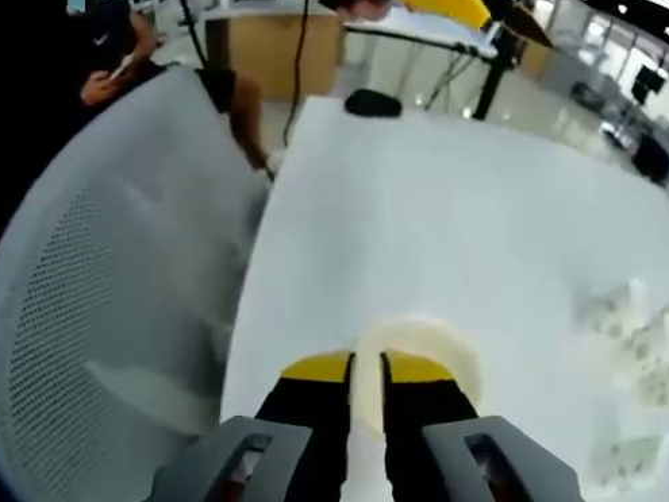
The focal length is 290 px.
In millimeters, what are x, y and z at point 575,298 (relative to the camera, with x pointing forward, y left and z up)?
(254, -286, -67)

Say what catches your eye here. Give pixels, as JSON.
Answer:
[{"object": "grey mesh chair", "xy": [92, 302]}]

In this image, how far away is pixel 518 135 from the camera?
467 millimetres

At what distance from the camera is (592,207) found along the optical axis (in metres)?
0.36

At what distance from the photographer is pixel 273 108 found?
1939 mm

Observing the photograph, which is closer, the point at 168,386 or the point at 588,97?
the point at 168,386

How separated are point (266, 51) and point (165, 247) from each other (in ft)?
6.29

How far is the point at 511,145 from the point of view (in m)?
0.44

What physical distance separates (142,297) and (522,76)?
5589 millimetres

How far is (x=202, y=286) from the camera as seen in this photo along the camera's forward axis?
24.1cm

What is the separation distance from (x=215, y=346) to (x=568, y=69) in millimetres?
5714

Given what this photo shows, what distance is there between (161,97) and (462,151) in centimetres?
41.5

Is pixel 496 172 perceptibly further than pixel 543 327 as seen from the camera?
Yes

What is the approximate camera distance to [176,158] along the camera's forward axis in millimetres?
209

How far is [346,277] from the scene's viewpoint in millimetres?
265

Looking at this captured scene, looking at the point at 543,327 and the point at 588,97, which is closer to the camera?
the point at 543,327

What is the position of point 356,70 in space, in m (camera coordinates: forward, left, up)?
(1.989, -0.145, 1.452)

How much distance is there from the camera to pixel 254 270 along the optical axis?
0.861ft
